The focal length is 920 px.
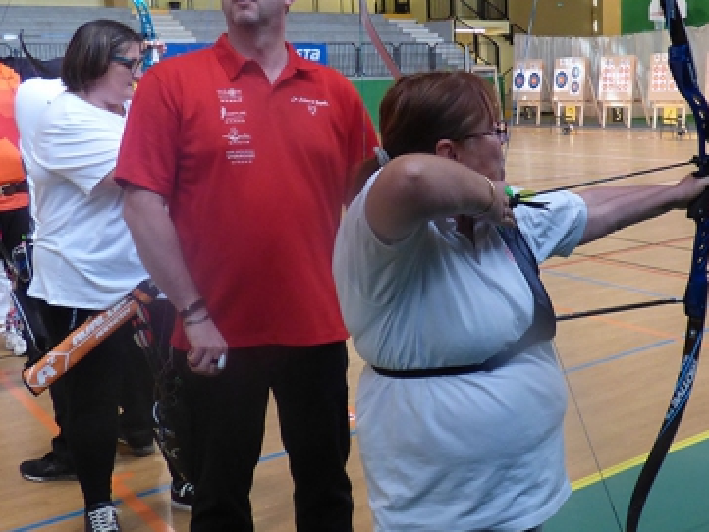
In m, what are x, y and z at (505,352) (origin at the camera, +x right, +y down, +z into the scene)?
(0.20, 0.11, 1.19)

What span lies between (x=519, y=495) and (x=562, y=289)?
12.6ft

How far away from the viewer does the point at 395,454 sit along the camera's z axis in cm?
121

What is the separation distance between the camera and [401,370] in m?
1.20

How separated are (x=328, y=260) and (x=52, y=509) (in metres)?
1.41

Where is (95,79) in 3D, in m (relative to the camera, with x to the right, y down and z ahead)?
(-0.62, -0.46, 2.34)

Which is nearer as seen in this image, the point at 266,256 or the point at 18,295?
the point at 266,256

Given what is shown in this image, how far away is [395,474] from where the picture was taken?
1.21 meters

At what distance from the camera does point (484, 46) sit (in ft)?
73.7

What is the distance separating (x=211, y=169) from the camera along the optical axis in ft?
5.46

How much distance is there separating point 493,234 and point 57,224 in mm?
1535

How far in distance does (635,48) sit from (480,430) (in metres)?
18.0

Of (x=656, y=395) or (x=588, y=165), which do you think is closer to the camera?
(x=656, y=395)

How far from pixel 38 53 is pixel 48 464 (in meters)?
15.3

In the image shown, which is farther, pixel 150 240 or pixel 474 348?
pixel 150 240

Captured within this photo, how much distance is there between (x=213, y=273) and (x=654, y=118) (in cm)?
1640

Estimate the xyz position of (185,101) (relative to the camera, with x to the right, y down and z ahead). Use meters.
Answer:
(-0.29, -0.29, 1.65)

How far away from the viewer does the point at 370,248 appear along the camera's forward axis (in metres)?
1.14

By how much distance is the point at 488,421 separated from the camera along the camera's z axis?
116 cm

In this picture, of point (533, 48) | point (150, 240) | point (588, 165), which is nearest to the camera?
point (150, 240)

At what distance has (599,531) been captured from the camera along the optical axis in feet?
7.42

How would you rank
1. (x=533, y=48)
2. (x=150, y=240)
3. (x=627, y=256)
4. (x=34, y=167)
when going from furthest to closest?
1. (x=533, y=48)
2. (x=627, y=256)
3. (x=34, y=167)
4. (x=150, y=240)

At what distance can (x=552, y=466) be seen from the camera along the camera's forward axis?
48.9 inches
